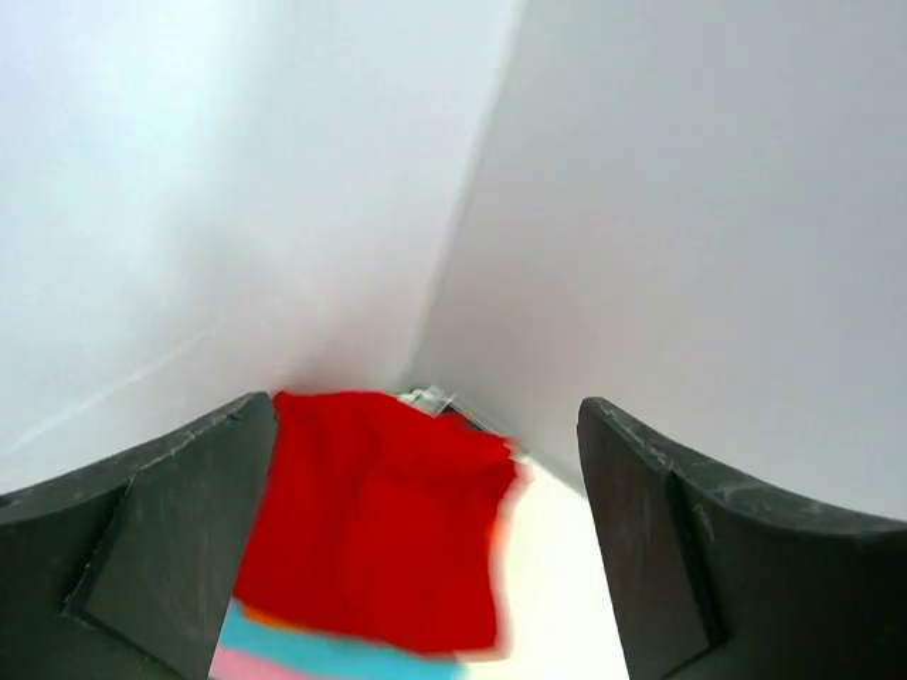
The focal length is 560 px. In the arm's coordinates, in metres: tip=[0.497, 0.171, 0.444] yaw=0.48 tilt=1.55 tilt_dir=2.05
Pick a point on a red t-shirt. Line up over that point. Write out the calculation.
Red t-shirt: pixel (376, 524)
Where the gripper would land: (332, 639)
Gap right in the image: about 0.023 m
Gap up in the image: about 0.078 m
Image right, in the arm's axes = (cos(yaw), sin(yaw)) = (cos(0.48), sin(0.48)) = (0.887, 0.462)
Image up, in the arm's axes = (-sin(yaw), cos(yaw)) = (-0.462, 0.887)
Move = gap right * image right + gap up * image up = 0.023 * (0.887, 0.462) + 0.078 * (-0.462, 0.887) = (-0.016, 0.080) m
Goal = tip + move = (0.497, 0.171) + (-0.016, 0.080) = (0.481, 0.251) m
Distance to move = sqrt((-0.016)^2 + 0.080^2) = 0.082 m
Lined up before the move (within 0.02 m)? 0.082 >= 0.02, so no
